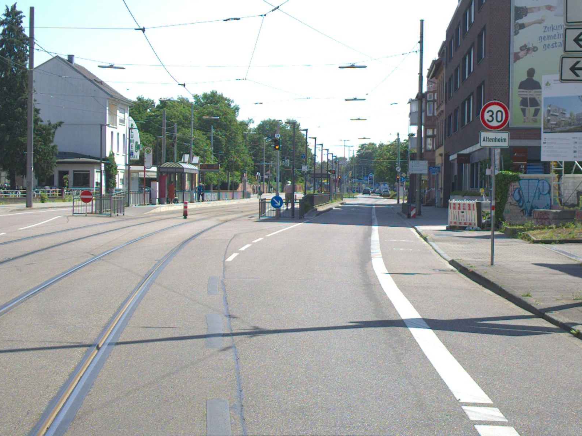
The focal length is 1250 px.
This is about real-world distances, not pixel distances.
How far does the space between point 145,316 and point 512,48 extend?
51053 mm

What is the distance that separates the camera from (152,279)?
2016cm

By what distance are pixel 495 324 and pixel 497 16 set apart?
51704mm

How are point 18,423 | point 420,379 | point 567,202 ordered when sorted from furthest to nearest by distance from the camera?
point 567,202 → point 420,379 → point 18,423

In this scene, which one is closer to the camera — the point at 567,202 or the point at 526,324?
the point at 526,324

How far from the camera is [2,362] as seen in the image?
10529 millimetres

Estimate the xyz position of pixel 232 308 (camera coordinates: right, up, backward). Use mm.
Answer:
(-735, -1122, -15584)

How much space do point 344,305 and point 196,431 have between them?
8770 mm

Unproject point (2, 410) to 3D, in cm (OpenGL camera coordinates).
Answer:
(-193, -128, -838)

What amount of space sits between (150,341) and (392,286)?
28.6 feet

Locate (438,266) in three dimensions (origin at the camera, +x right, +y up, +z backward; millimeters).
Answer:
(3112, -1023, -26308)

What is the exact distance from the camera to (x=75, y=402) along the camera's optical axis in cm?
895

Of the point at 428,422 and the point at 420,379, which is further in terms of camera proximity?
the point at 420,379

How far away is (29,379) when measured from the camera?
9652 millimetres

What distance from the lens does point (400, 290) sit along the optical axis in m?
19.6

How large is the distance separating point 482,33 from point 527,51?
1302 centimetres

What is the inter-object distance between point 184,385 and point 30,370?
1.48m

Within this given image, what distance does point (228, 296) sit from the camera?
1743 cm

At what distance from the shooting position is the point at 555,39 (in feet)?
206

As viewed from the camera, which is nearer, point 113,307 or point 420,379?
point 420,379

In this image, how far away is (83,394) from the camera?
30.1 feet

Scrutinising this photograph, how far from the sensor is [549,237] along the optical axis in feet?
119

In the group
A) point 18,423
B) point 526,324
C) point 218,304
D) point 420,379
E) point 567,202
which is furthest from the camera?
point 567,202
